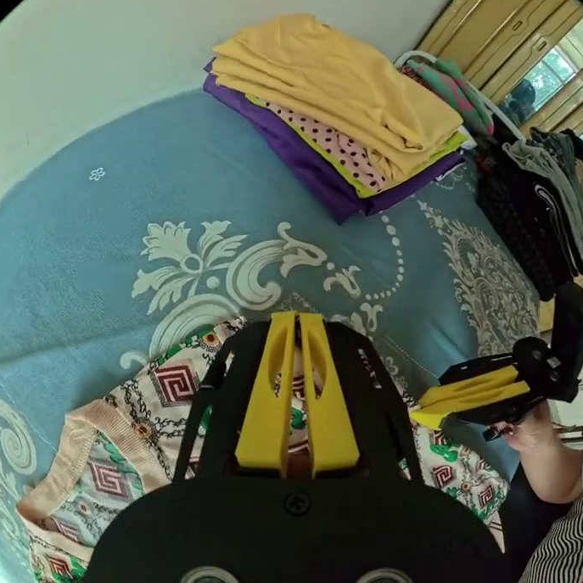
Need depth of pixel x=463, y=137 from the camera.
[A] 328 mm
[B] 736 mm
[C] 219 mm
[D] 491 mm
A
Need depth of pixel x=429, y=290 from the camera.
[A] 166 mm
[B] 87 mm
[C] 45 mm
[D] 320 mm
D
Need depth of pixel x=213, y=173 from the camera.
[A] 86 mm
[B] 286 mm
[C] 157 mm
B
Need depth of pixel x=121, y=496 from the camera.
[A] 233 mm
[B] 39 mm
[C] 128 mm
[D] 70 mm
C
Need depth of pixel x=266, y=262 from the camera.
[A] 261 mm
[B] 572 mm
A
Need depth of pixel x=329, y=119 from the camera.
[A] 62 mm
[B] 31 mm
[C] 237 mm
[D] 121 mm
C
